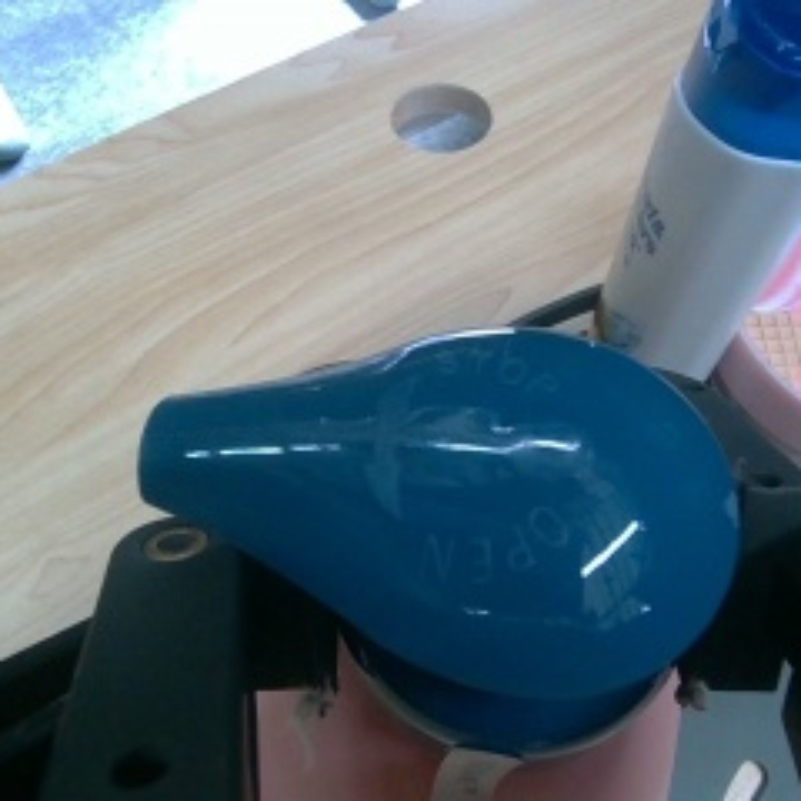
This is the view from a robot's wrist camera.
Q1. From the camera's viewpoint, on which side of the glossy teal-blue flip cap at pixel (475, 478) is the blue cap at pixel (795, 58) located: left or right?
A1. Right.

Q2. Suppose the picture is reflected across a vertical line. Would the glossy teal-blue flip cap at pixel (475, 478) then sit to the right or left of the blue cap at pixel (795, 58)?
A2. Right.

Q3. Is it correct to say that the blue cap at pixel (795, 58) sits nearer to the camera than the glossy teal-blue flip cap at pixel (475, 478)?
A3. No.

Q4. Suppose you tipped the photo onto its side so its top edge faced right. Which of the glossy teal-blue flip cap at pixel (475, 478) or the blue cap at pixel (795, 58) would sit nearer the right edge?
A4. The blue cap.

